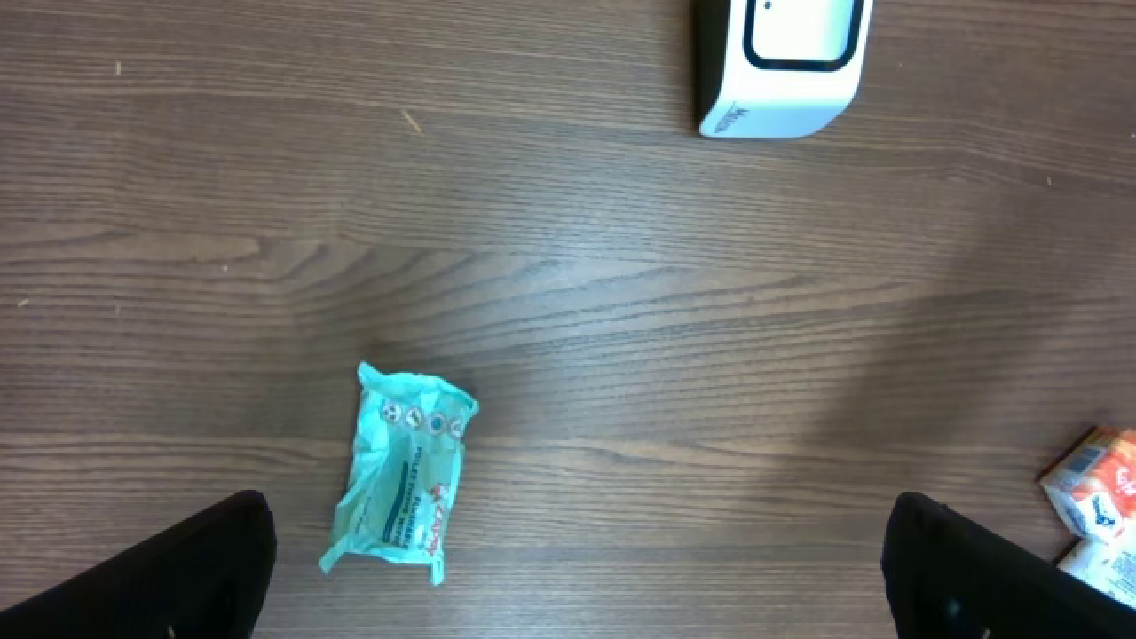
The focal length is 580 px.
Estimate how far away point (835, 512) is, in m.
0.416
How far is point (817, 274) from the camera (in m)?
0.414
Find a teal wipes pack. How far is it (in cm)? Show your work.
Position in the image: (416, 409)
Opposite edges: (384, 558), (421, 376)
Apparent span = √((421 - 384)² + (558 - 376)²) = 186 px
Physical span ≈ 11.0 cm
Depth = focal length × physical span / apparent span = 580 × 11.0 / 186 = 34.3 cm
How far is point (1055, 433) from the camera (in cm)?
44.4
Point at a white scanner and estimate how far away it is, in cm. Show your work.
Position in the image: (778, 45)
Opposite edges: (698, 69), (861, 69)
Apparent span = 861 - 698 = 163 px
Physical span ≈ 9.8 cm
Depth = focal length × physical span / apparent span = 580 × 9.8 / 163 = 34.9 cm
